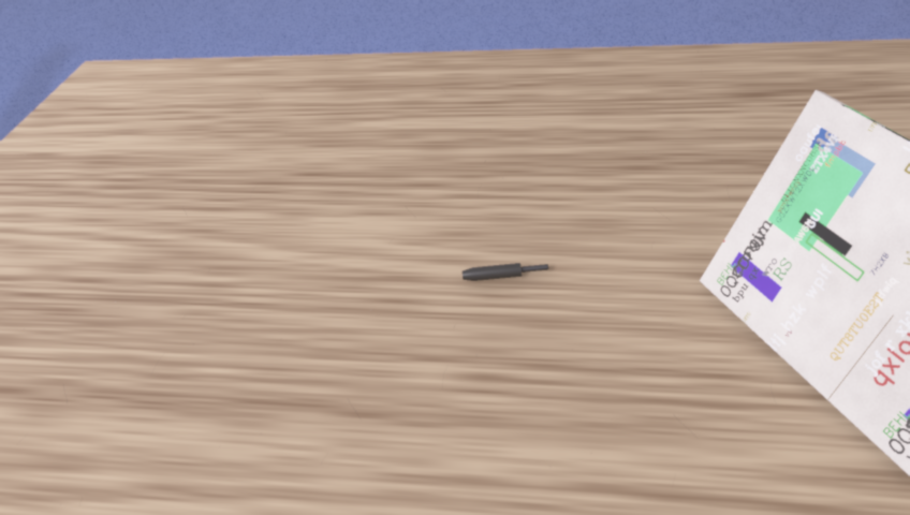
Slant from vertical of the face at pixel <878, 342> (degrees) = 28
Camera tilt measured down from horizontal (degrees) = 41
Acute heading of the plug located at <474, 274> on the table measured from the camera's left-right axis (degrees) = 2
